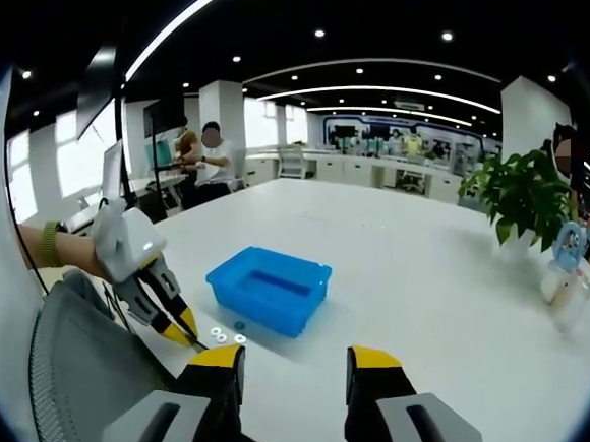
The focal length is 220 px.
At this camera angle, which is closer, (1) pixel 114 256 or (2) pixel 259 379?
(1) pixel 114 256

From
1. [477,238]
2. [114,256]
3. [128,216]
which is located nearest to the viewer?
[114,256]

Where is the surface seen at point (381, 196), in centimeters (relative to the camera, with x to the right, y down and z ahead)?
(41.1, -12.3, 95.9)

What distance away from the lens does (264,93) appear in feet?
16.540

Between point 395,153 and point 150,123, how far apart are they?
5.322 meters

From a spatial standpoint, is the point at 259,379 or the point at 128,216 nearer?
the point at 128,216

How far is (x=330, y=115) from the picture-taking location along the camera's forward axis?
587.4 cm

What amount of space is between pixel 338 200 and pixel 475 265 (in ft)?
1.917

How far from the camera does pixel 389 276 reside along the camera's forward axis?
38.4 centimetres

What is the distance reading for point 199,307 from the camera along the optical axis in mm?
313

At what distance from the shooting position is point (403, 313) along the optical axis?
289mm

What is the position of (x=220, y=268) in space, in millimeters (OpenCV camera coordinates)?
(-124, 77, 333)

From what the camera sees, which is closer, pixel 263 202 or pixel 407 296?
pixel 407 296

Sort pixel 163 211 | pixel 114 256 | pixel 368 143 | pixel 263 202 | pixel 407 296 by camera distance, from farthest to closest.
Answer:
pixel 368 143, pixel 163 211, pixel 263 202, pixel 407 296, pixel 114 256

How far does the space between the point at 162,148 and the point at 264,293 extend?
1933 mm

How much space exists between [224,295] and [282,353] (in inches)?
4.94

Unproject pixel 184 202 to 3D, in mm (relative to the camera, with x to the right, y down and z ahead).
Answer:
(-1309, -245, 2322)

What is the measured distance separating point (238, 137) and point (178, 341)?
4.542 metres

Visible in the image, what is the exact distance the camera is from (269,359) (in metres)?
0.227

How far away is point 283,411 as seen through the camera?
0.523 feet

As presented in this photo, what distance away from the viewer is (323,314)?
302 millimetres

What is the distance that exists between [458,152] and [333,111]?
421.8cm

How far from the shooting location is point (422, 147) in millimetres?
4727
